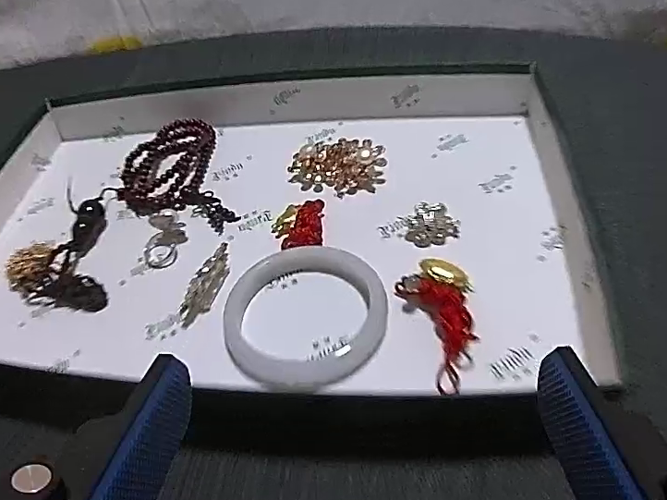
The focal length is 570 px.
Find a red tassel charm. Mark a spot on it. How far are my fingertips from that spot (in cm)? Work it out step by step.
Where the fingertips would meet: at (370, 372), depth ≈ 12.9 cm
Red tassel charm: at (437, 287), depth ≈ 22.7 cm
Ahead = object depth - fingertip depth = 22.7 - 12.9 = 9.8 cm
Right of the fingertips ≈ 2.8 cm
Down from the fingertips ≈ -0.8 cm
Straight-line distance = sqrt(ahead^2 + right^2 + down^2) = sqrt(9.8^2 + 2.8^2 + (-0.8)^2) = 10.2 cm
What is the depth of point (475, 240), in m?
0.257
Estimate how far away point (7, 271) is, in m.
0.267
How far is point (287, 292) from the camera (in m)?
0.245
